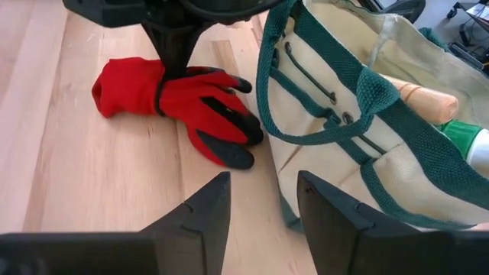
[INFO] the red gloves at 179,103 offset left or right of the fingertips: 7.5 centimetres left
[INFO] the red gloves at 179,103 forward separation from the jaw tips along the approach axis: 15.9 centimetres
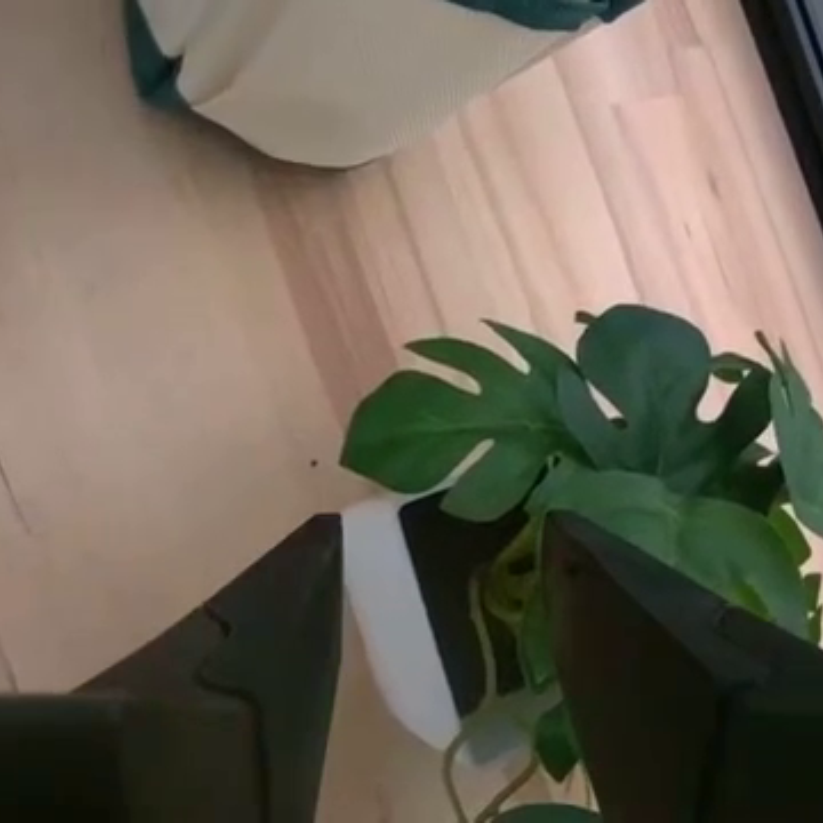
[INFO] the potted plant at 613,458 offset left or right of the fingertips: 3.4 centimetres right
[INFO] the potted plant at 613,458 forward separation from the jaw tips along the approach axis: 3.2 centimetres
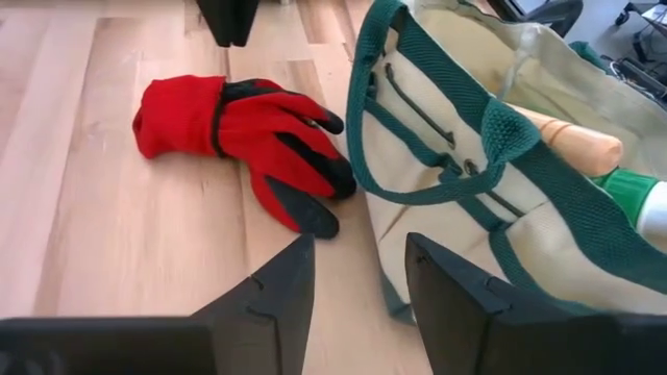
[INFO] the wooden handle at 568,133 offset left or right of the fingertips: 8.7 centimetres right
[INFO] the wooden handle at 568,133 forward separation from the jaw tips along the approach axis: 4.1 centimetres
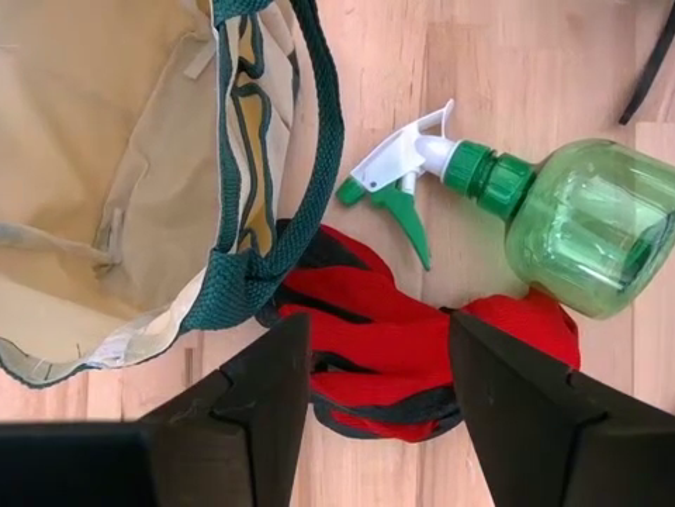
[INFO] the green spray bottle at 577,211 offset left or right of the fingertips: 10.7 centimetres right
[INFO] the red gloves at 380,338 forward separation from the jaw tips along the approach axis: 10.6 centimetres
